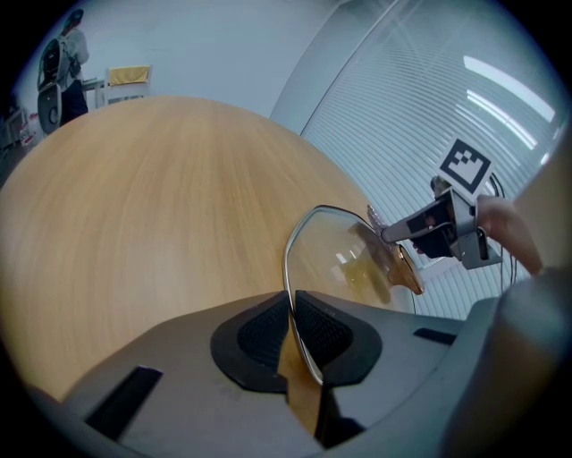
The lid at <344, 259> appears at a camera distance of 0.181 m.
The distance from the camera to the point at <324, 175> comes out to 0.362 m.
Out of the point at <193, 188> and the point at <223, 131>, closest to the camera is the point at <193, 188>.
